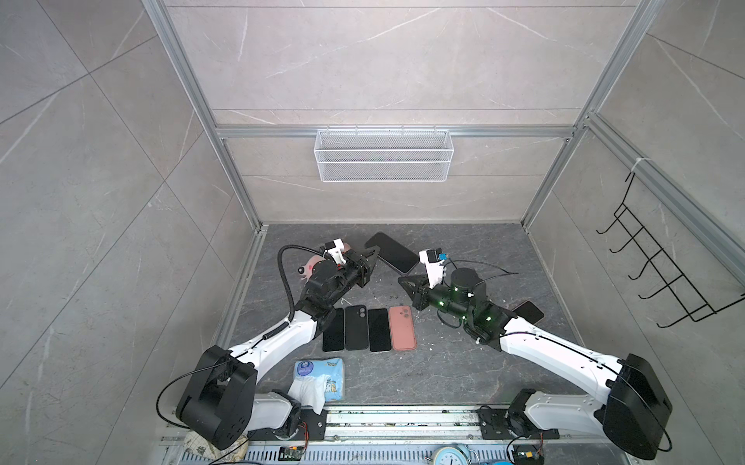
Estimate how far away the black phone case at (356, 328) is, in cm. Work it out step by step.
Edge pixels: (356, 305), (356, 350)
Actual span: about 15.0 cm
Span in pixels = 350 - 305 = 45 px
Focal length: about 280 px
Depth = focal length * actual span / span in pixels = 280 * 15.0 / 45 = 93.3 cm
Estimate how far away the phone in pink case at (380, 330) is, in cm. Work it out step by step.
Edge pixels: (380, 308), (380, 351)
Actual span: about 14.0 cm
Span in pixels = 351 - 308 = 43 px
Depth = focal length * actual span / span in pixels = 280 * 14.0 / 43 = 91.2 cm
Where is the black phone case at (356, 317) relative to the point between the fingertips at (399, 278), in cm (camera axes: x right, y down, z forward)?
-13.2, 15.3, 19.9
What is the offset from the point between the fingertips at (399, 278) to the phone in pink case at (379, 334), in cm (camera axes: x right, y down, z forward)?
-5.5, 20.0, 16.0
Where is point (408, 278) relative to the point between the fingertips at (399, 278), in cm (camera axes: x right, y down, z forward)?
2.0, -0.4, -3.5
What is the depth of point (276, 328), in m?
0.542
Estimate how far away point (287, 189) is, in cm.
113.2
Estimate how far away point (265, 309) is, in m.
0.965
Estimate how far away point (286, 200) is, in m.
1.184
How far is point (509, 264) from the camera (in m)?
1.105
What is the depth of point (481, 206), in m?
1.212
